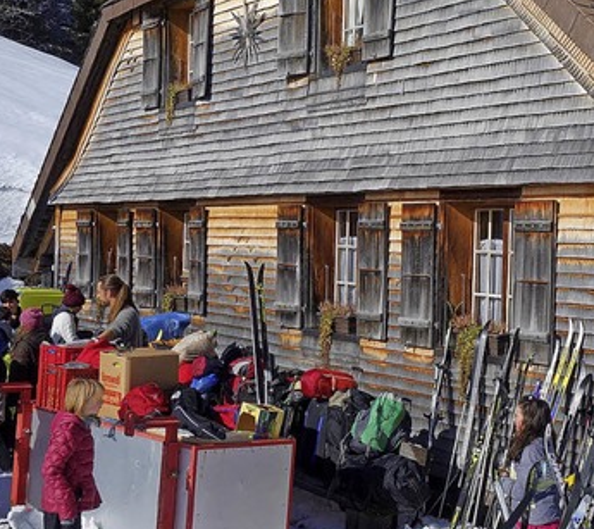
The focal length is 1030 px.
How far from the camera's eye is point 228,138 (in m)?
13.3

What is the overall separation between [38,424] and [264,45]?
6.30m

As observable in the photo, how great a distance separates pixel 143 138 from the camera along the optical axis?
15361mm

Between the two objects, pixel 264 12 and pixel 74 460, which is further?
pixel 264 12

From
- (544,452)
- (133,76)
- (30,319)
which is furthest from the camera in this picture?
(133,76)

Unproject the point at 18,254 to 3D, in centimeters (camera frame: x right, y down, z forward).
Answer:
(-524, -20, 1940)

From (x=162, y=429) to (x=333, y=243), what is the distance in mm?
4907

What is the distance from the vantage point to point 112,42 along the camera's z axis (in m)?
16.4

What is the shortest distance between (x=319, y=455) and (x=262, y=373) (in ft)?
5.03

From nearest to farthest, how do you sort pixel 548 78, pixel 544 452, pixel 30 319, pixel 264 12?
1. pixel 544 452
2. pixel 548 78
3. pixel 30 319
4. pixel 264 12

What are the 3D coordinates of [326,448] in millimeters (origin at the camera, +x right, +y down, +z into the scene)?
(254, 1602, 9012)

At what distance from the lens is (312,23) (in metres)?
11.8

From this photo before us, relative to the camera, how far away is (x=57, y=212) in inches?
719

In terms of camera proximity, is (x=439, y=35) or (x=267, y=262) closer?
(x=439, y=35)

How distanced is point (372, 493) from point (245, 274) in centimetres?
517

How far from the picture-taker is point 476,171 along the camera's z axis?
9408mm

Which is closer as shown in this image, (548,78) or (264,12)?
(548,78)

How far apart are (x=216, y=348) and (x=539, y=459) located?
7.23 meters

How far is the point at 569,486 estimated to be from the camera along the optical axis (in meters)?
4.99

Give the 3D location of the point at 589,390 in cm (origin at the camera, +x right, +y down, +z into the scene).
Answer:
(236, 101, 837)

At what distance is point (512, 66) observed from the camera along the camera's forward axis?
9.32 metres

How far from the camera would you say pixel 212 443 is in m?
6.91

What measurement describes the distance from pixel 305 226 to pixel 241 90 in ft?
8.12
